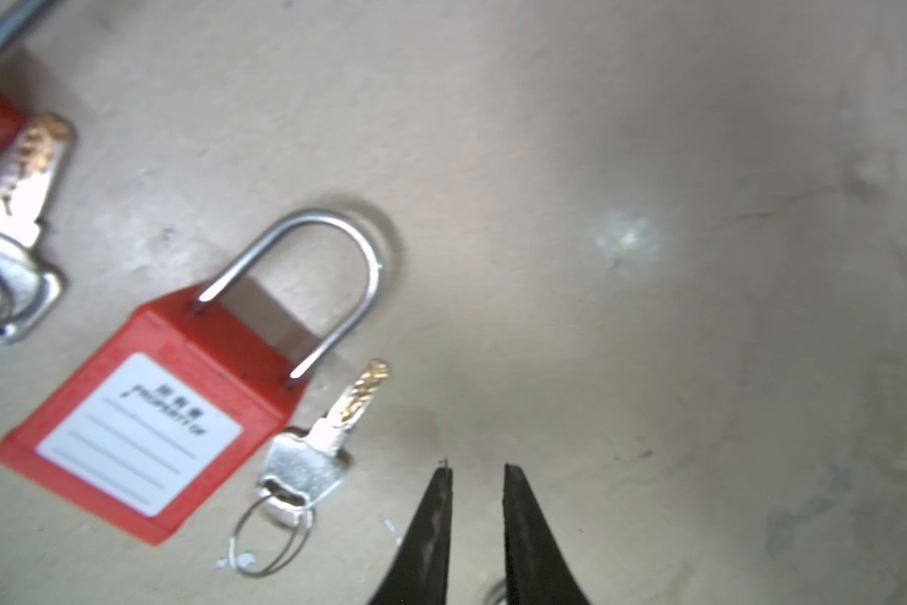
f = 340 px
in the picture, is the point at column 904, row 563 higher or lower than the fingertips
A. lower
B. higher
A
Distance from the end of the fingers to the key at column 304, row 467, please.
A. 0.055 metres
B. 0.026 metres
A
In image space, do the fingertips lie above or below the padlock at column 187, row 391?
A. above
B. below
B
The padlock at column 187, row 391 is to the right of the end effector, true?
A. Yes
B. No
B
